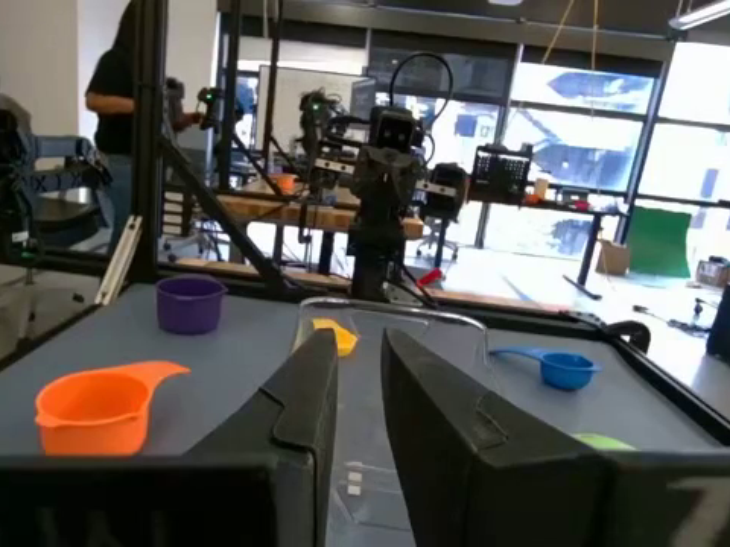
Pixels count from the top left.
What 3D move, in the hand's own frame, puts the fingertips on the orange cup near (93, 403)?
[A] 0.185 metres to the right, 0.168 metres up, 0.222 metres forward [B] 0.185 metres to the right, 0.168 metres down, 0.222 metres forward [C] 0.185 metres to the left, 0.168 metres up, 0.222 metres forward [D] 0.185 metres to the left, 0.168 metres down, 0.222 metres forward

[D] 0.185 metres to the left, 0.168 metres down, 0.222 metres forward

